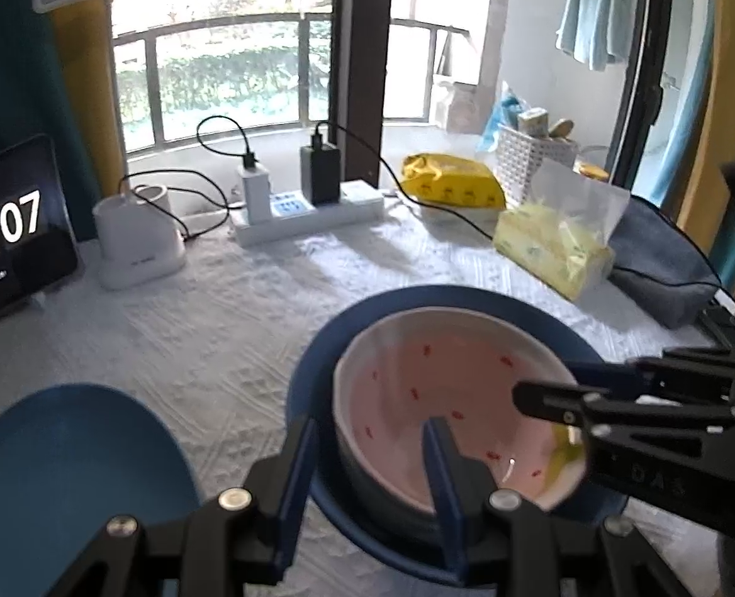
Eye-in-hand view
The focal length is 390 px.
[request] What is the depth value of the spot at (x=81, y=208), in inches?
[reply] approximately 14.3 in
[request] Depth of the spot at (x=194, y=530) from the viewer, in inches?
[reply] approximately 2.5 in
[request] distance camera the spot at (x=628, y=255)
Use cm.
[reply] approximately 40.1 cm
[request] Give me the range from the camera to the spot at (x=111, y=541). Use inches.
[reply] approximately 2.2 in
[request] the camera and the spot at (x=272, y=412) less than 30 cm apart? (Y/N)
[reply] Y
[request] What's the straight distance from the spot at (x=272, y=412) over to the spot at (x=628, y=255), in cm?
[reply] approximately 44.1 cm
